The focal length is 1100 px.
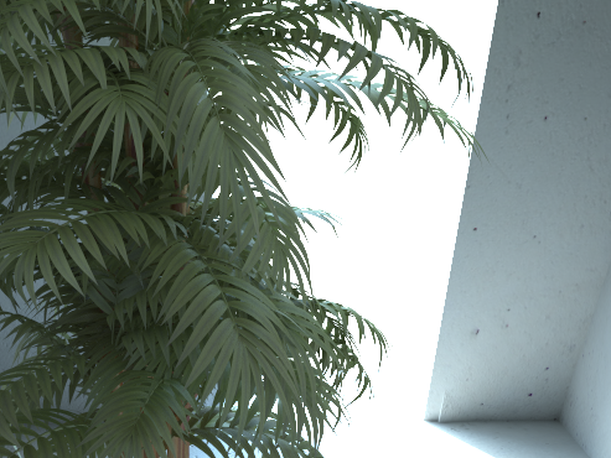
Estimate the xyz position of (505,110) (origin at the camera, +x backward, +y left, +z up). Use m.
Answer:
(-2.77, -0.49, 0.29)

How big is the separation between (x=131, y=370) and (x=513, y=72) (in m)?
1.49

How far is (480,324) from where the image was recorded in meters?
3.37

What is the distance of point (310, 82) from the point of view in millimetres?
1670

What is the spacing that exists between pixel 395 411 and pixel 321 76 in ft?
7.38

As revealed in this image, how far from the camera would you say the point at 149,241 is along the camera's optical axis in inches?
56.5

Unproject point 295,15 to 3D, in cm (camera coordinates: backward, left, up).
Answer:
(-159, 1, 31)

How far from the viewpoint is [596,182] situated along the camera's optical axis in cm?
296

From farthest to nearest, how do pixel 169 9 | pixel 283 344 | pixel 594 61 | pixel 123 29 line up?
pixel 594 61 → pixel 169 9 → pixel 123 29 → pixel 283 344

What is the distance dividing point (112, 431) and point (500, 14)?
157cm

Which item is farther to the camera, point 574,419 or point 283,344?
point 574,419

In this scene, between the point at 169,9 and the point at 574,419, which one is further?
the point at 574,419

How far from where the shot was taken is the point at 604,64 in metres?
2.68

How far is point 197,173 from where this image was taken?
3.94ft

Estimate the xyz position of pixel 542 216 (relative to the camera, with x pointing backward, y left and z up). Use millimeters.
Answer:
(-3044, -630, 36)

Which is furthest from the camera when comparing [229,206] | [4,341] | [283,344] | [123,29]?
[4,341]

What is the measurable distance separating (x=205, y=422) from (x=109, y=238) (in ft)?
1.57

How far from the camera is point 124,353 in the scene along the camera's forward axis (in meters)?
1.68

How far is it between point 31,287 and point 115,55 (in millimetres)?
311

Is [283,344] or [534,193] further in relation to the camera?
[534,193]

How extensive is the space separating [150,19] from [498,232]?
1.86 meters

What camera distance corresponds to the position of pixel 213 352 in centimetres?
126

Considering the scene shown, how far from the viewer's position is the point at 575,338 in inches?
135
